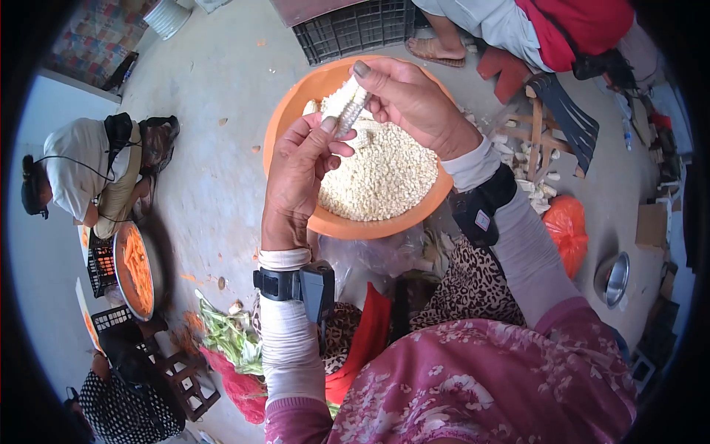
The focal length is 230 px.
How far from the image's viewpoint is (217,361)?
75.2 cm

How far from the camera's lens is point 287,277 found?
0.238 m

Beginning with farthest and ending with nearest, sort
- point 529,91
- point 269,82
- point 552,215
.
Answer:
point 269,82
point 552,215
point 529,91

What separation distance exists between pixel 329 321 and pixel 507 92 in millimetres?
896

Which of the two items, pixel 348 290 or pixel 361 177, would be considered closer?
pixel 361 177

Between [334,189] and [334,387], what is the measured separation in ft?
1.575

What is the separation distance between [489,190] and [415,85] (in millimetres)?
128

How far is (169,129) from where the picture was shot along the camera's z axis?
32.31 inches

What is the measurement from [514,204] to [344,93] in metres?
0.218

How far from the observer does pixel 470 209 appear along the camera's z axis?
0.622 feet

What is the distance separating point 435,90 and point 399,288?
0.566 meters

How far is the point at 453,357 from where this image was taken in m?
0.213

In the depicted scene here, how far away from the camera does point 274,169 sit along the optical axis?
0.220 metres

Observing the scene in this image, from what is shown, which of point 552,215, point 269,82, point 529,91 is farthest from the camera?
point 269,82

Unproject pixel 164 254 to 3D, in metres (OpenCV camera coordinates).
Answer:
(-0.955, 0.188, 0.822)

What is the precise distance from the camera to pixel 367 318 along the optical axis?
1.352 ft

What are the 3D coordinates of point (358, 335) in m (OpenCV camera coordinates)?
(0.004, 0.212, 0.367)

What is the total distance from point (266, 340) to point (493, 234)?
0.958 ft

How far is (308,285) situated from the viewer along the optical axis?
22.6 cm

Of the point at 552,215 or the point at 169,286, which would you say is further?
the point at 169,286

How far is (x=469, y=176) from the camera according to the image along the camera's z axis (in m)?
0.210

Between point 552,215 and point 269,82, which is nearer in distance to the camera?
point 552,215

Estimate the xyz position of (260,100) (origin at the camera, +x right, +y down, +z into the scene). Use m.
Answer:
(-0.386, -0.466, 0.769)
